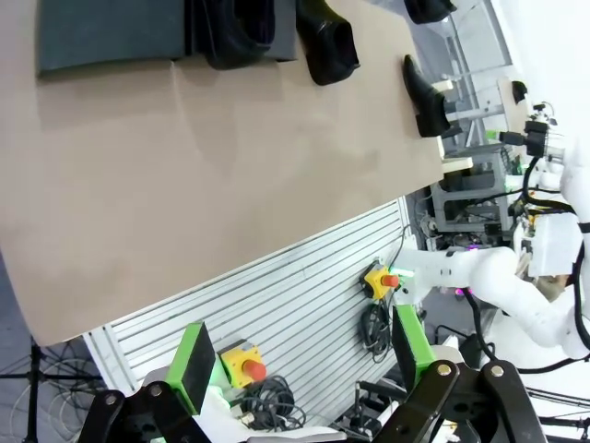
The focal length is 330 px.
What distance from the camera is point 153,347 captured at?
583 millimetres

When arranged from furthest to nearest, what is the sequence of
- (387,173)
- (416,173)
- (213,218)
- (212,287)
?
(416,173), (387,173), (212,287), (213,218)

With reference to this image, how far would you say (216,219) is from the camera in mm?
533

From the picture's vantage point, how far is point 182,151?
1.619 ft

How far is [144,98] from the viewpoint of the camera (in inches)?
17.61

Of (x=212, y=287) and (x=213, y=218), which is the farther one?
(x=212, y=287)

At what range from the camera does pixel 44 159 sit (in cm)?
35.3

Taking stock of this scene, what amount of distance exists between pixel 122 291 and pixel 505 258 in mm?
908

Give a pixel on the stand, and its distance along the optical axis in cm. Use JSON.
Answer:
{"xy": [111, 32], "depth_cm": 34.1}

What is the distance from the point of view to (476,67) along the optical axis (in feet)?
11.14

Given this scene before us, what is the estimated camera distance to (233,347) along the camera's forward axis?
2.299ft

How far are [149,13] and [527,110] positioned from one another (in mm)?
3084

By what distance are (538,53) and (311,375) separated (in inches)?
157.59

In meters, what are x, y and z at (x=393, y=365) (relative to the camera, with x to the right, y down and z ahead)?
(0.345, 0.504, 1.110)

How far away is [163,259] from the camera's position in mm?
474

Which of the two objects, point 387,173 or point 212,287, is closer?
point 212,287

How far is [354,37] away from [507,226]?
2.19m

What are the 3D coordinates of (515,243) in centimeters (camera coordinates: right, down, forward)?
(168.9, 12.8, 221.7)
